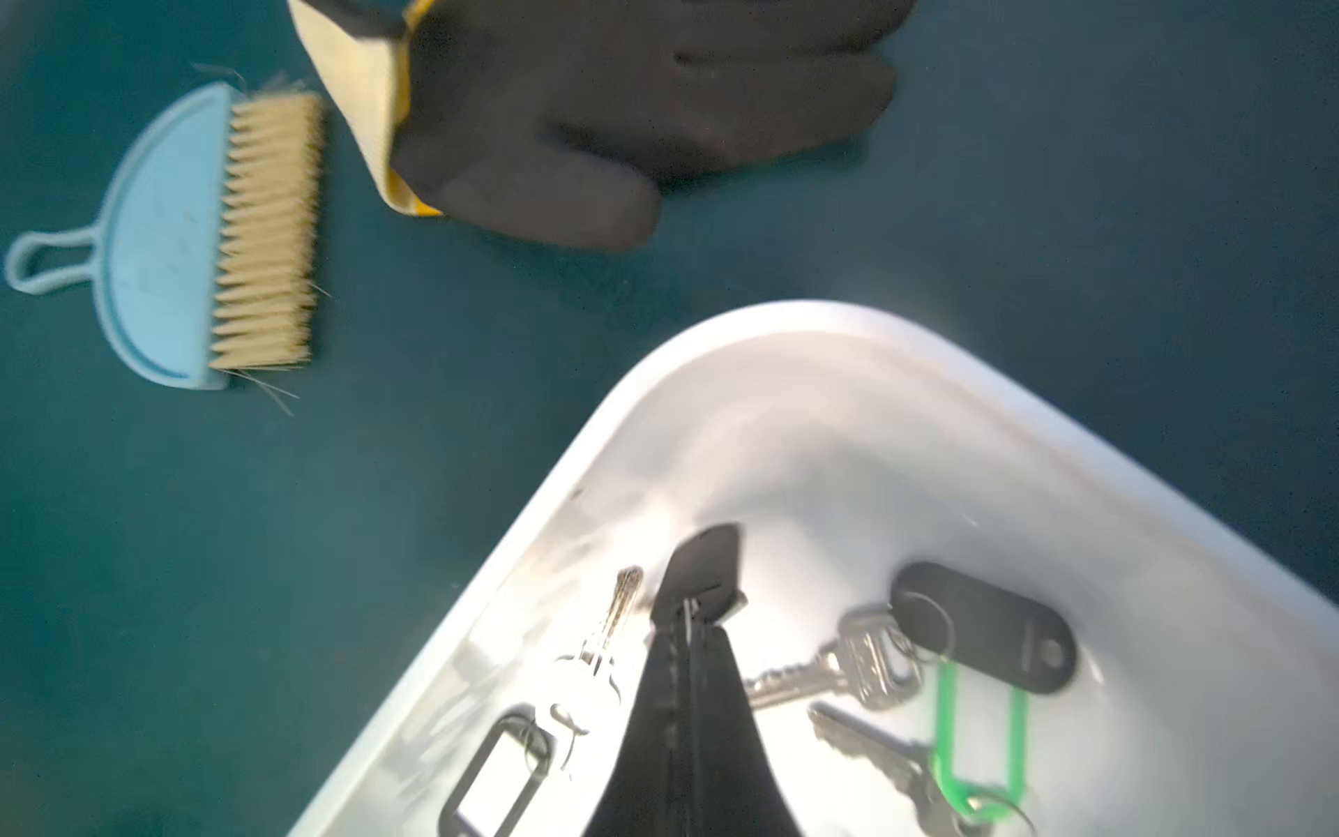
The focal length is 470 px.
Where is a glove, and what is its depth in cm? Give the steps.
Pixel: (639, 115)
Edge pixels: (351, 125), (869, 125)
Span in pixels = 869 - 351 = 518 px
Real span ≈ 16.1 cm
Distance from the camera = focal length · real span / span in pixels = 470 · 16.1 / 518 = 14.6 cm
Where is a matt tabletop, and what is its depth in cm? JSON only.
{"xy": [435, 471], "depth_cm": 16.8}
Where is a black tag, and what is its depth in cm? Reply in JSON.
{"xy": [710, 557], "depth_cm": 13.8}
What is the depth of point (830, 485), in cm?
13.1
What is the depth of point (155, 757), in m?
0.17
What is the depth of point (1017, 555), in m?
0.12
